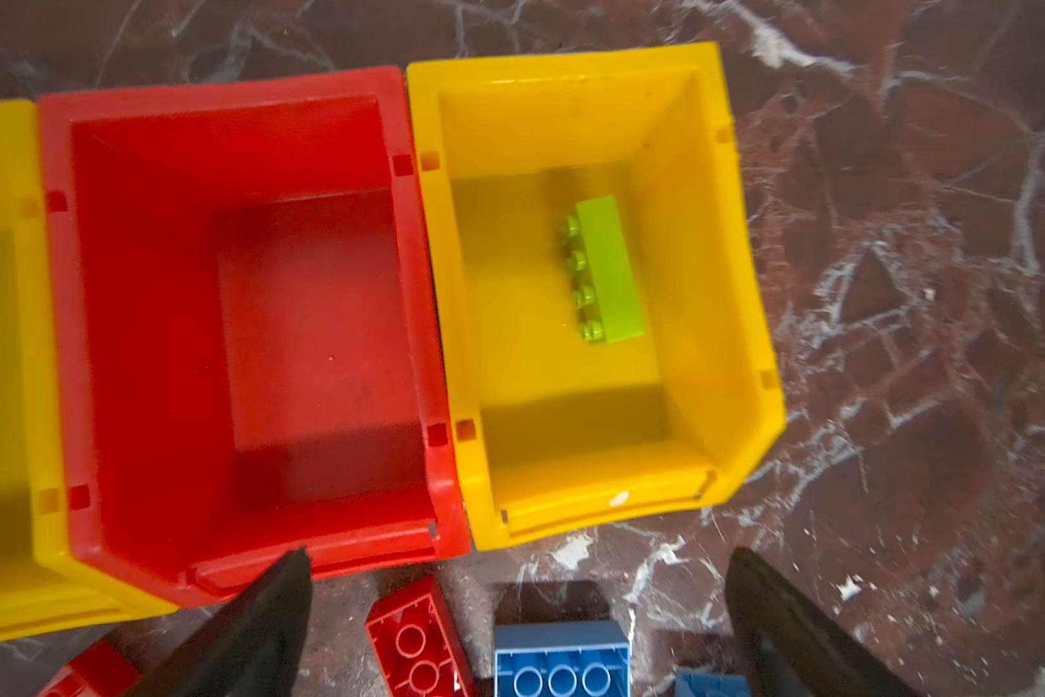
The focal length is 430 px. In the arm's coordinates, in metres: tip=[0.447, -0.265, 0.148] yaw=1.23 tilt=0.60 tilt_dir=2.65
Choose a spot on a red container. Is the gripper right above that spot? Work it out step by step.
Red container: pixel (252, 384)
Spot straight below the gripper: (495, 503)
Offset right in the picture ~ -0.117 m
Offset up in the picture ~ 0.041 m
Picture right, in the arm's axes = (cos(yaw), sin(yaw)) = (cos(1.23), sin(1.23)) = (0.334, 0.942)
Picture up, in the arm's axes = (-sin(yaw), cos(yaw)) = (-0.942, 0.334)
Move = offset right * picture right + offset up * picture up = -0.117 * (0.334, 0.942) + 0.041 * (-0.942, 0.334) = (-0.078, -0.097) m
Goal = tip + move = (0.447, -0.265) + (-0.078, -0.097) = (0.369, -0.362) m
Distance to move = sqrt((-0.078)**2 + (-0.097)**2) = 0.124 m
Lined up (within 0.02 m)? 0.124 >= 0.02, so no
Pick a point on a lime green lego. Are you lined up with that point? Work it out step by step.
Lime green lego: pixel (598, 258)
Spot straight below the gripper: (495, 503)
Offset right in the picture ~ 0.049 m
Offset up in the picture ~ 0.094 m
Picture right, in the arm's axes = (cos(yaw), sin(yaw)) = (cos(1.23), sin(1.23)) = (0.334, 0.942)
Picture up, in the arm's axes = (-sin(yaw), cos(yaw)) = (-0.942, 0.334)
Move = offset right * picture right + offset up * picture up = 0.049 * (0.334, 0.942) + 0.094 * (-0.942, 0.334) = (-0.072, 0.078) m
Goal = tip + move = (0.447, -0.265) + (-0.072, 0.078) = (0.375, -0.187) m
Distance to move = sqrt((-0.072)**2 + 0.078**2) = 0.106 m
Lined up (within 0.02 m)? 0.106 >= 0.02, so no
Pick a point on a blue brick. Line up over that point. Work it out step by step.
Blue brick: pixel (559, 664)
Spot straight below the gripper: (495, 503)
Offset right in the picture ~ 0.033 m
Offset up in the picture ~ -0.081 m
Picture right, in the arm's axes = (cos(yaw), sin(yaw)) = (cos(1.23), sin(1.23)) = (0.334, 0.942)
Picture up, in the arm's axes = (-sin(yaw), cos(yaw)) = (-0.942, 0.334)
Move = offset right * picture right + offset up * picture up = 0.033 * (0.334, 0.942) + (-0.081) * (-0.942, 0.334) = (0.087, 0.004) m
Goal = tip + move = (0.447, -0.265) + (0.087, 0.004) = (0.534, -0.261) m
Distance to move = sqrt(0.087**2 + 0.004**2) = 0.087 m
Already lined up (within 0.02 m)? 0.087 >= 0.02, so no
